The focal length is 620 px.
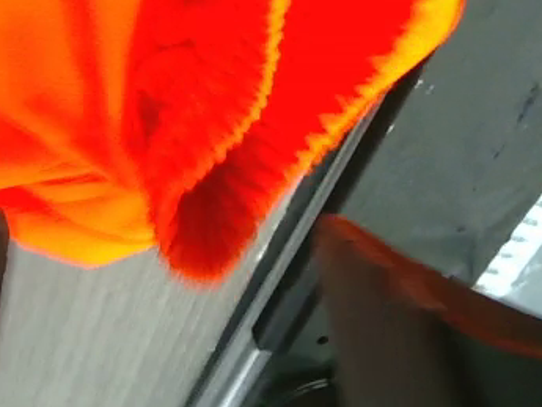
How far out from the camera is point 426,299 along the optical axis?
0.321ft

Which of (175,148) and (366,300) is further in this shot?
(175,148)

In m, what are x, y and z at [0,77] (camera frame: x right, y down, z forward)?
(-0.070, -0.033, 0.151)

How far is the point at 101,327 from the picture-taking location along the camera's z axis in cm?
28.2

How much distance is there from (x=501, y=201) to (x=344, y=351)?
8.37 inches

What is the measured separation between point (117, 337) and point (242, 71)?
0.178 metres

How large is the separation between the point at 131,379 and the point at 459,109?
201 mm

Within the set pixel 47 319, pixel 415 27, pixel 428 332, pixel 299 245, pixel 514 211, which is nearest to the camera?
pixel 428 332

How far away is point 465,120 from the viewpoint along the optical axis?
0.927 ft

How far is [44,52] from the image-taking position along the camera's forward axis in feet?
0.505

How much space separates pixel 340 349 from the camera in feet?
0.445

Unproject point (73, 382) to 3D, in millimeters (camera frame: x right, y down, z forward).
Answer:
(-96, 87, 296)

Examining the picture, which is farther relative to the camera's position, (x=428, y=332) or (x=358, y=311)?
(x=358, y=311)

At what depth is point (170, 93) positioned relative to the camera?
164mm

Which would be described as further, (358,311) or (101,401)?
(101,401)

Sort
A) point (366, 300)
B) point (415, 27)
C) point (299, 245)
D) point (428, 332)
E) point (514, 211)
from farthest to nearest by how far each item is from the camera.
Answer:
point (514, 211) → point (299, 245) → point (415, 27) → point (366, 300) → point (428, 332)

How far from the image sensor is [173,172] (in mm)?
163

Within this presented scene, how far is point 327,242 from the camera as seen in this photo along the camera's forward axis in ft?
0.463

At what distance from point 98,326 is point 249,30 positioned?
0.179 meters

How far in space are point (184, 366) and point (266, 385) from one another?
0.163ft

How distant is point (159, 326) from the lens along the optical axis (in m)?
0.294

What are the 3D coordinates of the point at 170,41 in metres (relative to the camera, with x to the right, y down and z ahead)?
(-0.027, -0.043, 0.160)

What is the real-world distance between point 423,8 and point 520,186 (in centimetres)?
19.2
